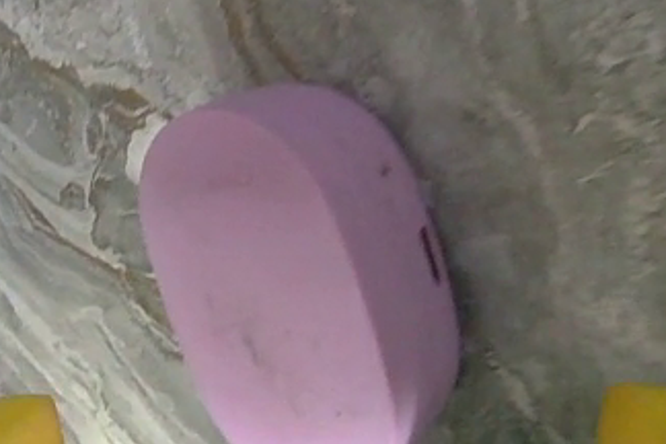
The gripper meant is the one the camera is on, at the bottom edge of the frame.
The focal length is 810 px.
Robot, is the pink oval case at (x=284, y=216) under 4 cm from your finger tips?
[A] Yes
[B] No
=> A
